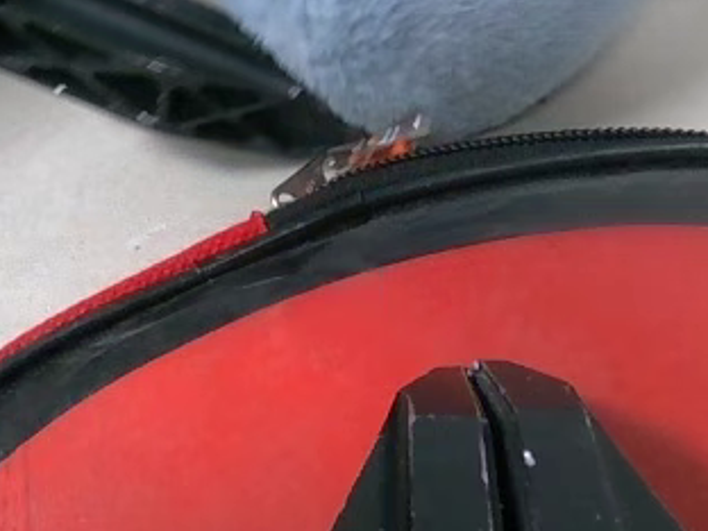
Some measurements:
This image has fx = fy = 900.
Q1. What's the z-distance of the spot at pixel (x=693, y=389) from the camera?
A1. 10.6 centimetres

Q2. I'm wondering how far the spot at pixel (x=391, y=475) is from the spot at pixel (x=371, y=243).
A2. 5.8 centimetres

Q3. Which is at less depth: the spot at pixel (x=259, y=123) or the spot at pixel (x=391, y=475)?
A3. the spot at pixel (x=391, y=475)

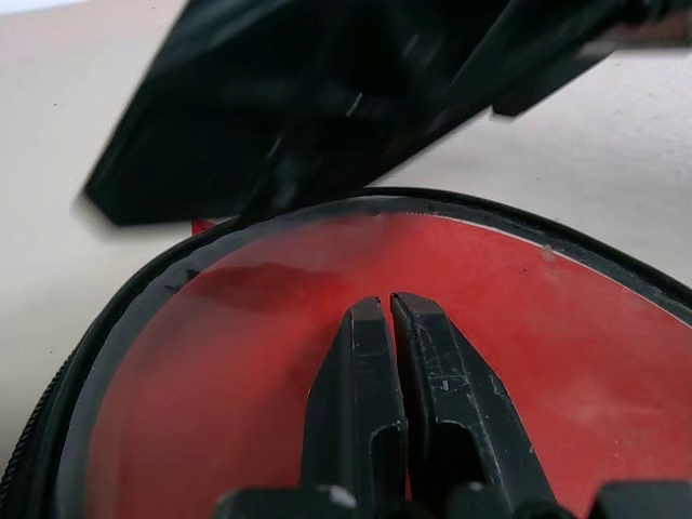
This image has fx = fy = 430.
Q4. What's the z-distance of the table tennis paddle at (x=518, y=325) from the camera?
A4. 11.6 centimetres

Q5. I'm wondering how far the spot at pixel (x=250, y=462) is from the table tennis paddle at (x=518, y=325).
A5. 7.7 centimetres

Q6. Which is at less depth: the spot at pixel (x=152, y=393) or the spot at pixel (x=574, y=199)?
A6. the spot at pixel (x=152, y=393)

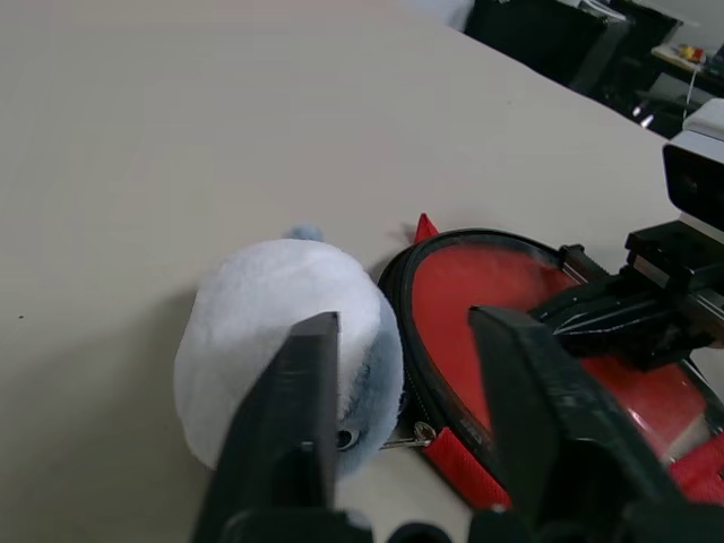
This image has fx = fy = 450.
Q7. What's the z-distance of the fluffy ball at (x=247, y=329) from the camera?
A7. 11.9 centimetres

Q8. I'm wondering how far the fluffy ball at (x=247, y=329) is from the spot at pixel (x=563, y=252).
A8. 21.9 centimetres

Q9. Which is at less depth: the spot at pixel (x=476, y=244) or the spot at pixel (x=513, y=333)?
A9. the spot at pixel (x=513, y=333)

